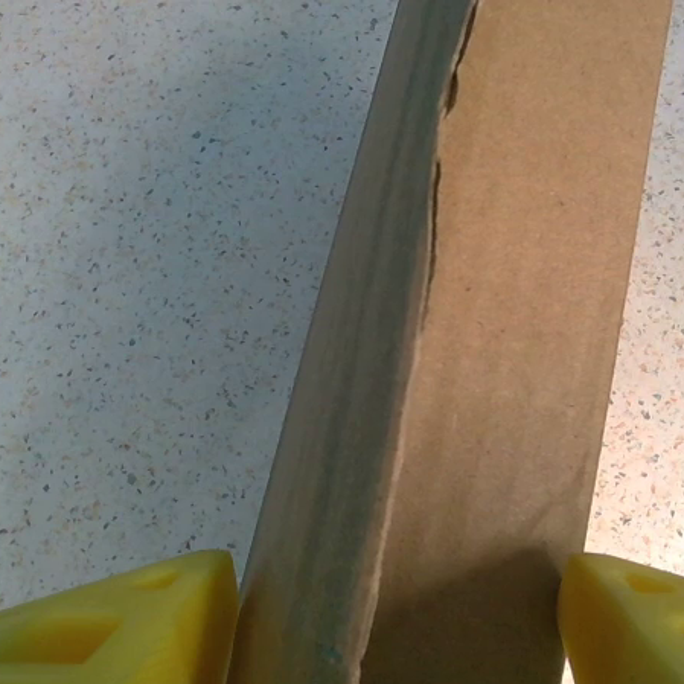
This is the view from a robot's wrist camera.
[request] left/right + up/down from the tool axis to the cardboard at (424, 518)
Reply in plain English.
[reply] 0.004 metres to the right and 0.013 metres up.
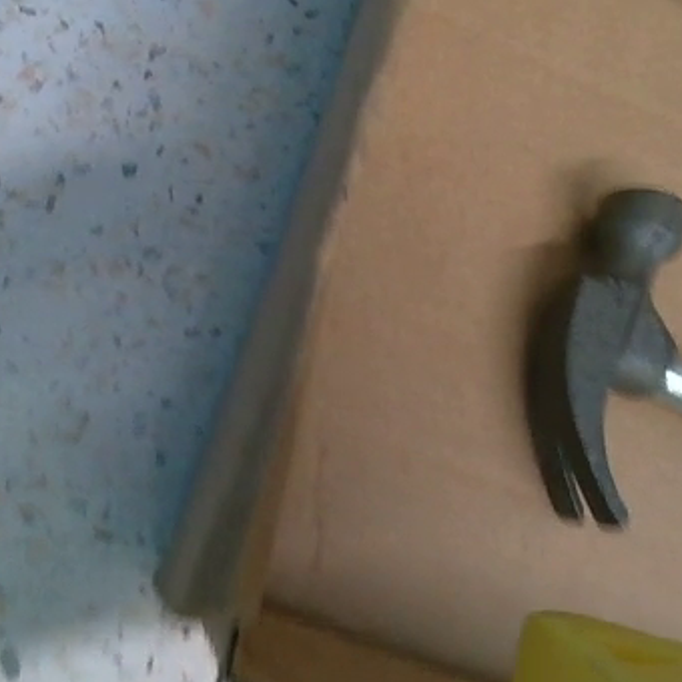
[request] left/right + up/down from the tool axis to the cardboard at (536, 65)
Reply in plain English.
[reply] 0.064 metres to the right and 0.054 metres up.
